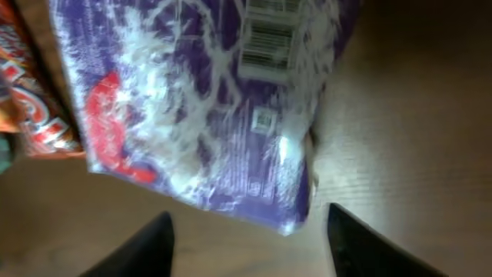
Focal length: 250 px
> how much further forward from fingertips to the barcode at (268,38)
0.9 inches
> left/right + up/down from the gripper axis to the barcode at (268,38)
right 0.3 inches / up 2.6 inches
